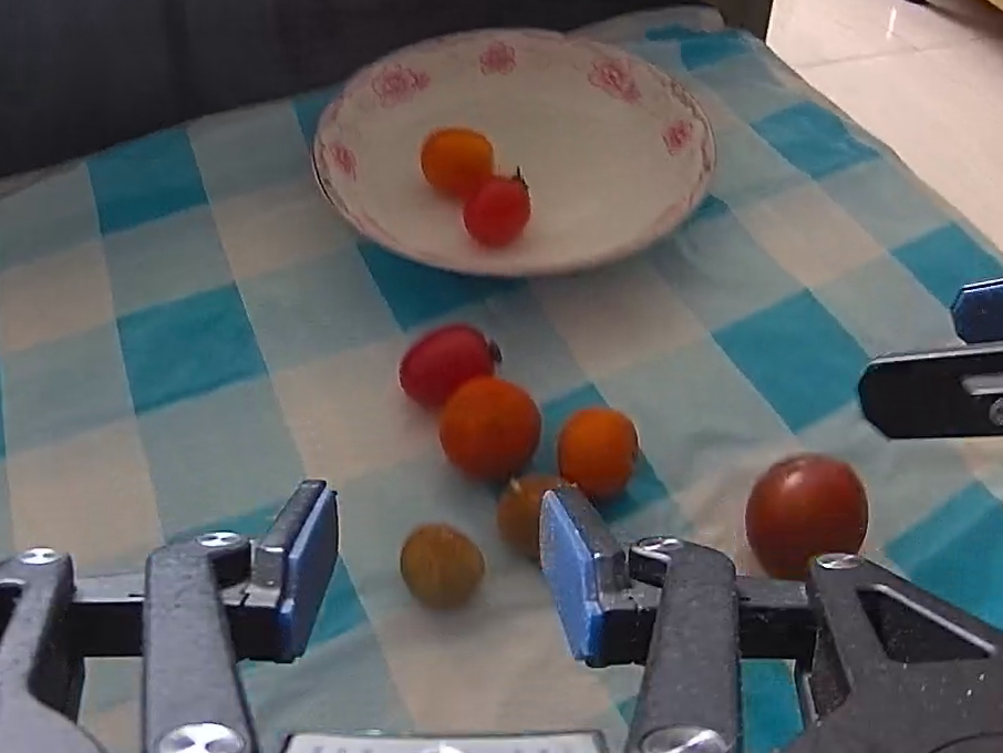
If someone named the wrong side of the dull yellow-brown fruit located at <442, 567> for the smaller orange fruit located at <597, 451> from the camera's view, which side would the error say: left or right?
Left
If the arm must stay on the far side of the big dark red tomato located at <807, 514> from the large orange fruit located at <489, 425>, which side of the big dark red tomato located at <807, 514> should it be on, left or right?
Right
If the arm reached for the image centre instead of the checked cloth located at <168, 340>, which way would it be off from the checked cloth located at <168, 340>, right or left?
Right
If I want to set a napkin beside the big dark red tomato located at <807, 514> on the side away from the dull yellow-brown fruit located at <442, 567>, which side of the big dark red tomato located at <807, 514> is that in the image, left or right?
Right
